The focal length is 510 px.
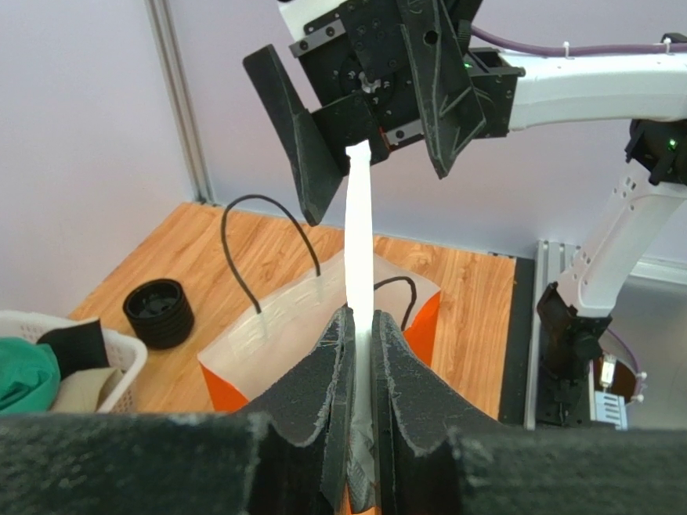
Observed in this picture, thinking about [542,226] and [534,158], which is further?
[542,226]

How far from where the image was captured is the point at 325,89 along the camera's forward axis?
350mm

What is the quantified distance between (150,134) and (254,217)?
0.252m

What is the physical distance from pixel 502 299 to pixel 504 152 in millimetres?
258

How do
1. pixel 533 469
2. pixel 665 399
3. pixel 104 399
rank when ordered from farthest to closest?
pixel 665 399 → pixel 104 399 → pixel 533 469

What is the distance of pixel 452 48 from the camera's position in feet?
0.990

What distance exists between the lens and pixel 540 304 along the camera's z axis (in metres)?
0.682

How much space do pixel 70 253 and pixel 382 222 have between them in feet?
1.861

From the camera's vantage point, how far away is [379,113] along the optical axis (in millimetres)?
345

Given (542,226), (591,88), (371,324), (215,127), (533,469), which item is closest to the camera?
(533,469)

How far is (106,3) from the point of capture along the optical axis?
0.826 m

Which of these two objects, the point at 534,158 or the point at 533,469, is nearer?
the point at 533,469

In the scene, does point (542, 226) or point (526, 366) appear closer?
point (526, 366)

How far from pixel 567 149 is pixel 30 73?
826mm

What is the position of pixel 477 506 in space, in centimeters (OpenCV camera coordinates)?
(0.8, 1.5, 2.9)

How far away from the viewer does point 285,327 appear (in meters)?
0.536

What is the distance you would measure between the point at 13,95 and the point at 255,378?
1.728ft

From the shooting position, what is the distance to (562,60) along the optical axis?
16.98 inches

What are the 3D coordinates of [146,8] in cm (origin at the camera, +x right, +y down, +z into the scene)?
(-34.6, -44.0, 90.9)

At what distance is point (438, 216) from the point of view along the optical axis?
999 millimetres

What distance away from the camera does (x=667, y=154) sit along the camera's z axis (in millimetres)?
480

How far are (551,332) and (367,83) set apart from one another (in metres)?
0.468

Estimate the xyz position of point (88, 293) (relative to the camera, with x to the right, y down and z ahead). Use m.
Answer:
(-0.441, 0.062, 0.898)
